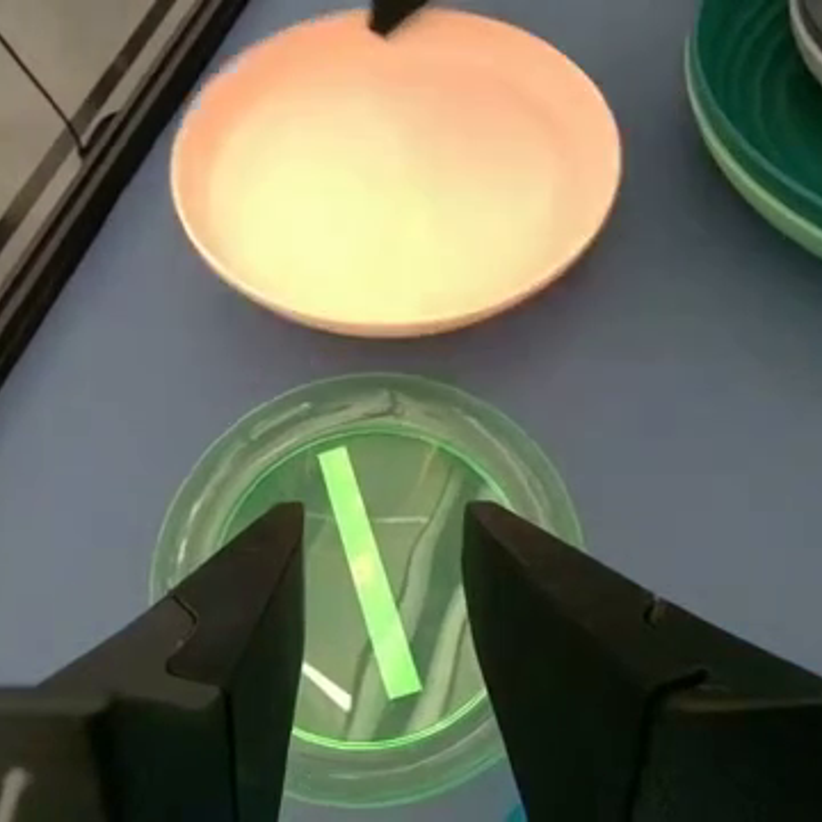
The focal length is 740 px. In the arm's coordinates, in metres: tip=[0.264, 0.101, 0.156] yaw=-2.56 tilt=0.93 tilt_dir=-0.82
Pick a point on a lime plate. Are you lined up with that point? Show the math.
Lime plate: pixel (366, 567)
Going straight down, the gripper lands at: (459, 730)
Offset right in the image: about -0.029 m
Offset up in the image: about 0.059 m
Image right, in the arm's axes = (cos(yaw), sin(yaw)) = (cos(-2.56), sin(-2.56)) = (-0.836, -0.549)
Image up, in the arm's axes = (-sin(yaw), cos(yaw)) = (0.549, -0.836)
Move = offset right * image right + offset up * image up = -0.029 * (-0.836, -0.549) + 0.059 * (0.549, -0.836) = (0.057, -0.033) m
New position = tip + move = (0.264, 0.101) + (0.057, -0.033) = (0.321, 0.068) m
Length of the move = sqrt(0.057^2 + (-0.033)^2) = 0.066 m
Lined up (within 0.02 m)? 0.066 >= 0.02, so no
